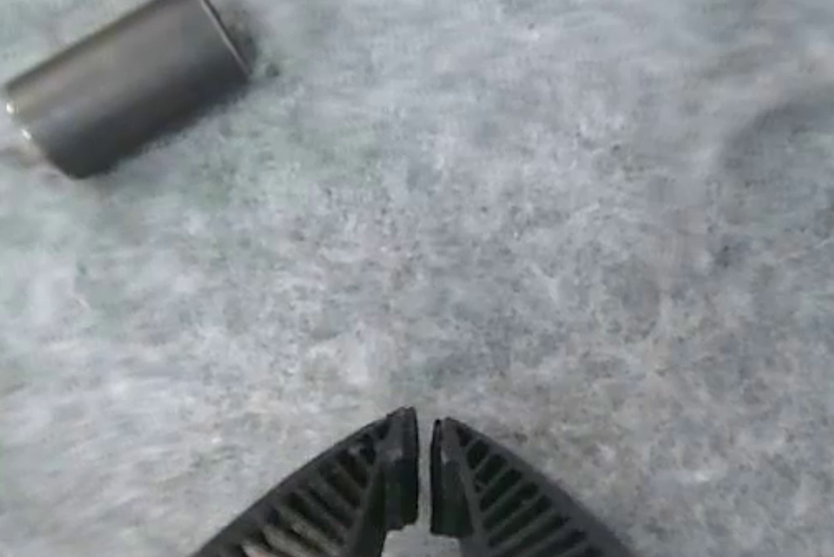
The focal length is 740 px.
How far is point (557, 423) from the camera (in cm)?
12.8
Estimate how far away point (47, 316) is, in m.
0.126
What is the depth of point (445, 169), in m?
0.130
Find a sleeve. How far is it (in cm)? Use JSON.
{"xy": [129, 80], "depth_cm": 11.8}
